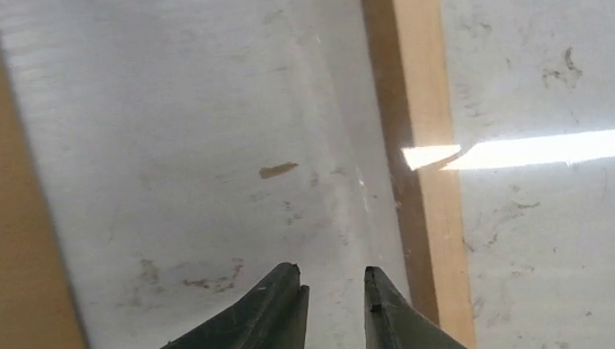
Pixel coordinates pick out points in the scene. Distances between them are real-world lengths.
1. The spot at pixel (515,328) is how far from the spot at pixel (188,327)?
Straight line: 150 mm.
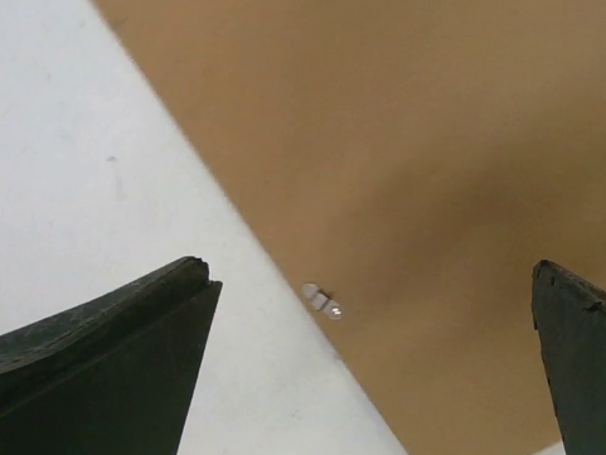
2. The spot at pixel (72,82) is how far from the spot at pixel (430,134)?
Straight line: 188 mm.
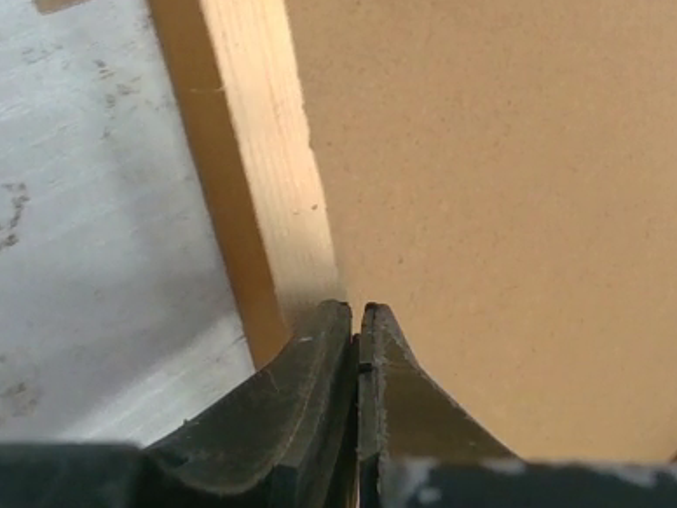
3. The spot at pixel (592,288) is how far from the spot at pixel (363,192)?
Straight line: 110 mm.
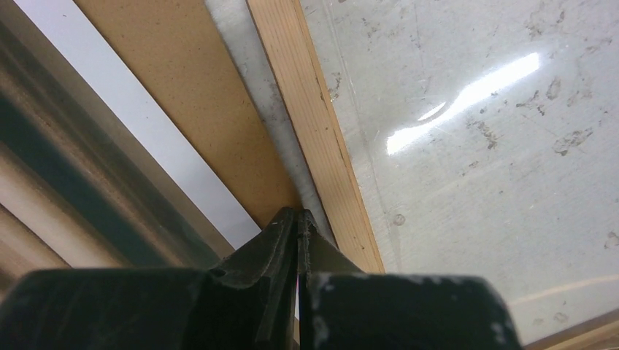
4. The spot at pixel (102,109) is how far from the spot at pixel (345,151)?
Straight line: 105 mm.
